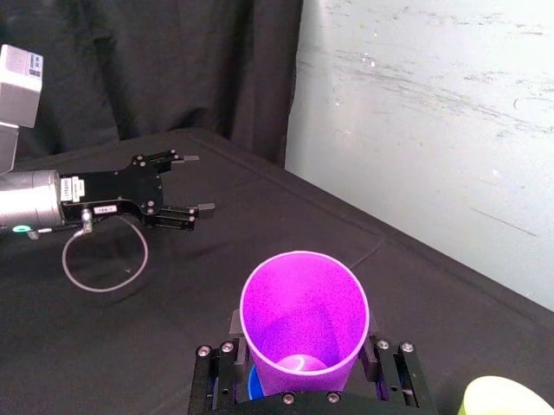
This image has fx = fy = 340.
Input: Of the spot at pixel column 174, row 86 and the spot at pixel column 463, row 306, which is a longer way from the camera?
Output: The spot at pixel column 174, row 86
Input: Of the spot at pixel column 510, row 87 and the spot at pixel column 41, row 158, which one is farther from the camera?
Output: The spot at pixel column 41, row 158
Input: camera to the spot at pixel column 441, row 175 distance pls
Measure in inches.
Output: 28.4 in
